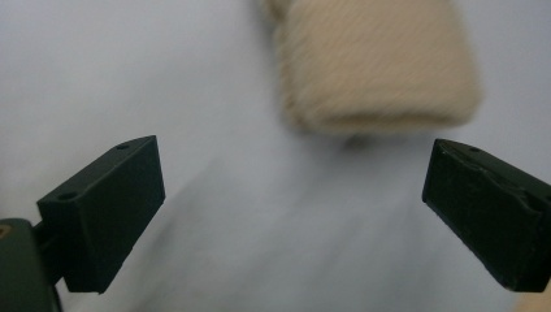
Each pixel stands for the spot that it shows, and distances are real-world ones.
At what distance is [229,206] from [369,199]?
6.1 centimetres

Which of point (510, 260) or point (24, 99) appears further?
point (24, 99)

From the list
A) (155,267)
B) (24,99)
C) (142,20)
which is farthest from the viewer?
(142,20)

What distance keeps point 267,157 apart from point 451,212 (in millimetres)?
74

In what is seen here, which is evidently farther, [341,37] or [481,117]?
[481,117]

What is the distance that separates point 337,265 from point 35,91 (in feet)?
0.510

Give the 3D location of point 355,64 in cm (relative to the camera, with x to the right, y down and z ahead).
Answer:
(3.2, -3.7, 11.2)

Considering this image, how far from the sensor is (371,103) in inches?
4.28

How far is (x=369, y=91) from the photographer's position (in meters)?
0.109

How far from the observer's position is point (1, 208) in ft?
0.362

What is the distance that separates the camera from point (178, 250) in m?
0.110

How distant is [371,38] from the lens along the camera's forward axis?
0.115 meters

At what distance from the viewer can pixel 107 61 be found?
0.139m

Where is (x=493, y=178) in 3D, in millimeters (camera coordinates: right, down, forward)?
(52, 5, 66)

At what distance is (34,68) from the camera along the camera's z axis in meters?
0.134

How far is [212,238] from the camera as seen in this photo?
0.113m

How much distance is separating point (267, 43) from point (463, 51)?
0.093m

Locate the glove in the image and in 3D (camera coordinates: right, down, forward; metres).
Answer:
[377, 72], at (0.040, -0.033, 0.111)
